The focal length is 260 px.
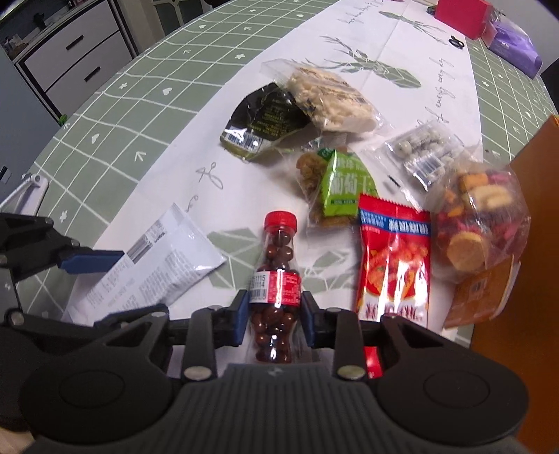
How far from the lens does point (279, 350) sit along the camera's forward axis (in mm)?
118

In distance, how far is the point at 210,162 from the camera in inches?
8.46

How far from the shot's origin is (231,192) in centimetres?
20.2

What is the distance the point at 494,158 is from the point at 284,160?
24.1cm

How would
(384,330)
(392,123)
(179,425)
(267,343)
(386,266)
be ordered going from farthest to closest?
1. (392,123)
2. (386,266)
3. (267,343)
4. (384,330)
5. (179,425)

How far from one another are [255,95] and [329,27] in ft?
0.847

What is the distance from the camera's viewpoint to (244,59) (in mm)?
281

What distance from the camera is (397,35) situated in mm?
313

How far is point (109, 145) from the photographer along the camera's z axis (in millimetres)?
239

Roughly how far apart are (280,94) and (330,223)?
0.408 feet

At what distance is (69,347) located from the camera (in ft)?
0.273

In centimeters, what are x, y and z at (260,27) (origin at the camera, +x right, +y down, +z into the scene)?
(-2.3, -33.6, 32.5)

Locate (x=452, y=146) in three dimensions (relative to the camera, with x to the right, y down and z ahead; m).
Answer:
(0.166, -0.083, 0.193)

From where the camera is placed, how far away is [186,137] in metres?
0.230

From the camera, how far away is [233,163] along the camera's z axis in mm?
213

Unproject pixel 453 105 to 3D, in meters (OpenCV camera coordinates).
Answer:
(0.221, -0.160, 0.239)

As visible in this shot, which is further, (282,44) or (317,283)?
(282,44)

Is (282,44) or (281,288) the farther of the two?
(282,44)

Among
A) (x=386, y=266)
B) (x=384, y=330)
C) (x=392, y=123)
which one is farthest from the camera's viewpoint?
(x=392, y=123)

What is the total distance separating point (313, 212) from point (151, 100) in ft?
0.820

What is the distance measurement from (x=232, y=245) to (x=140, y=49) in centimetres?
199.7

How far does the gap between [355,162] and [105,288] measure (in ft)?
0.677

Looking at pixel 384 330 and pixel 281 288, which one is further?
pixel 281 288
